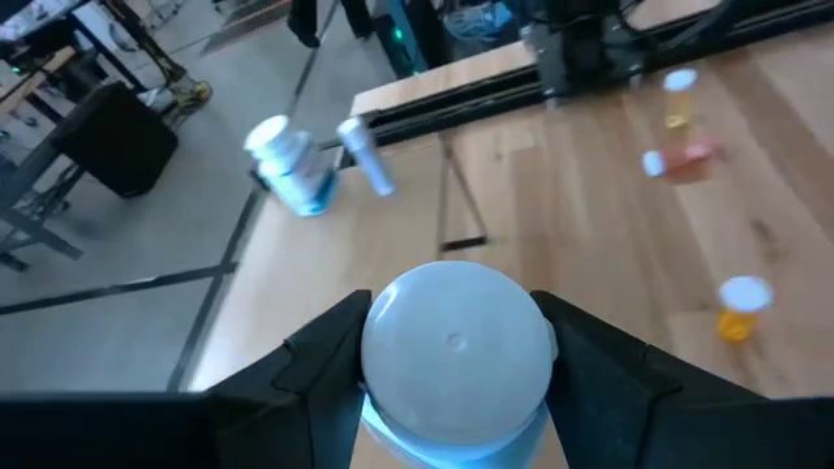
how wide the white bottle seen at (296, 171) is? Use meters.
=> 0.054 meters
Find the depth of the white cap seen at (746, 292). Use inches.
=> 11.5 inches
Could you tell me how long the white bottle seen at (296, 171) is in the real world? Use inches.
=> 3.4 inches
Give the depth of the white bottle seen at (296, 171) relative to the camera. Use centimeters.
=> 35.8 centimeters
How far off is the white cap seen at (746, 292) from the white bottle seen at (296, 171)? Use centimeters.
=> 35.3 centimeters
